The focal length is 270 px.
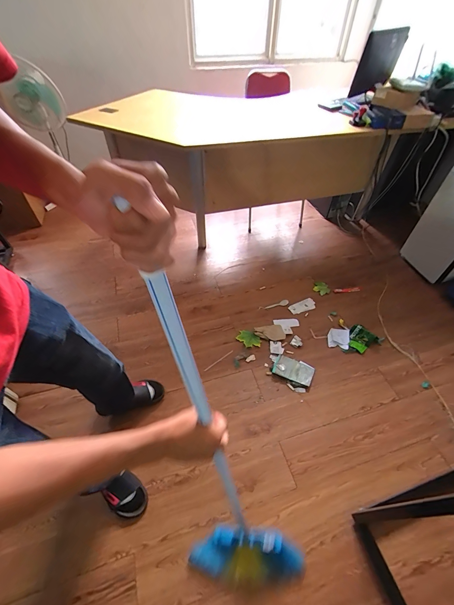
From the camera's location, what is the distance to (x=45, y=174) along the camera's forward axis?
27.1 centimetres

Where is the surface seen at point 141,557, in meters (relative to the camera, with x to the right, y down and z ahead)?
(-0.285, 0.845, 0.910)

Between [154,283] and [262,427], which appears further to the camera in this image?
[262,427]

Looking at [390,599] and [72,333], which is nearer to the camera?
[72,333]

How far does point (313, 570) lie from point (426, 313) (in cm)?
126.7

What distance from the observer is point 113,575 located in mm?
883

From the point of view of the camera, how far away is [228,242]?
6.692 ft

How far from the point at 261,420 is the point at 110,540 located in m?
0.67

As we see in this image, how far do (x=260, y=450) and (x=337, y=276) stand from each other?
114.0cm

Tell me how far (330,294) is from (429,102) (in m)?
1.06

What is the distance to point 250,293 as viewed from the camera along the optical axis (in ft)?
5.58

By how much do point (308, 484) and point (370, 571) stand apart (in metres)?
0.28

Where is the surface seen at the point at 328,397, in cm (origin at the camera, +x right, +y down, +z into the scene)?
(46.2, 43.0, 124.6)

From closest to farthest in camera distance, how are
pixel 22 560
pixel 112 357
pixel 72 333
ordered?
pixel 72 333 < pixel 112 357 < pixel 22 560

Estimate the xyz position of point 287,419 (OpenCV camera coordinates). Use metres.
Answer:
(0.263, 0.506, 1.192)

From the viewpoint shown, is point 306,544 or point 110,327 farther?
point 110,327

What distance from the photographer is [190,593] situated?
865mm

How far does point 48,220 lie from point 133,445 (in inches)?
88.77

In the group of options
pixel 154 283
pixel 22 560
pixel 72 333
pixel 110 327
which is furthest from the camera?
pixel 110 327

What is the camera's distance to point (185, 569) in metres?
0.90

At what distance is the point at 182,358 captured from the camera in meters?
0.35

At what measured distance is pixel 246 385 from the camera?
1.30m

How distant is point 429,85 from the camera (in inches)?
51.08
